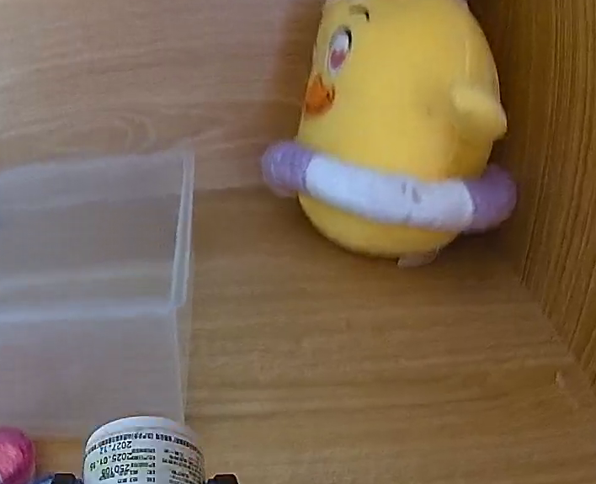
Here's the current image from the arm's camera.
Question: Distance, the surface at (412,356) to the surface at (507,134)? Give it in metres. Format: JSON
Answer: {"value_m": 0.172}

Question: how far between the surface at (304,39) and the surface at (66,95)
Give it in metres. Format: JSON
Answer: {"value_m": 0.195}

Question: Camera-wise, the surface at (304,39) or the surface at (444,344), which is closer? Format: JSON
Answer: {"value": "surface at (444,344)"}

